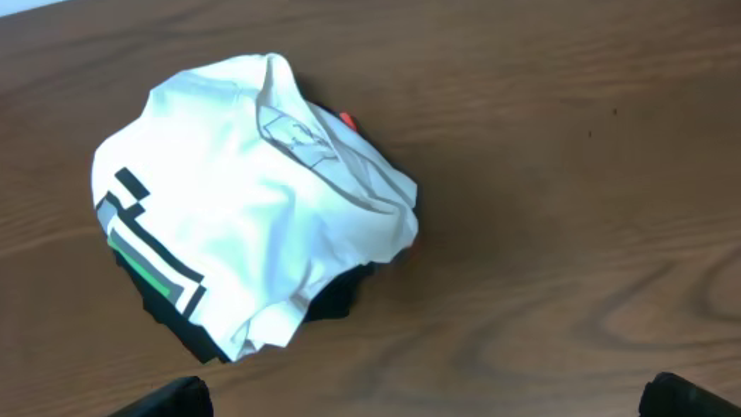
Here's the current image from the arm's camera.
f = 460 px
Query: Let me know the depth of the white cloth.
A) 32.1cm
B) 15.8cm
Result: A)
Query: Grasp planning: width of the white cloth?
A) 34.2cm
B) 9.1cm
C) 66.2cm
D) 17.7cm
Result: D)
